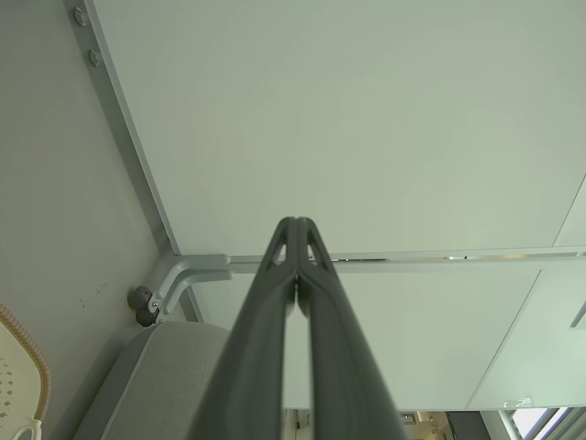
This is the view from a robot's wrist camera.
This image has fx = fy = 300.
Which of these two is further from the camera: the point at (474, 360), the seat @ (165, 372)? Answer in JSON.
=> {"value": "point at (474, 360)"}
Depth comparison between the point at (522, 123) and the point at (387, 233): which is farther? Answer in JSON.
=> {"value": "point at (387, 233)"}
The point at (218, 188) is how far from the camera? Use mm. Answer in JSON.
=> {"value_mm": 807}
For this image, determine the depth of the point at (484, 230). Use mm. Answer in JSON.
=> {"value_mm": 844}
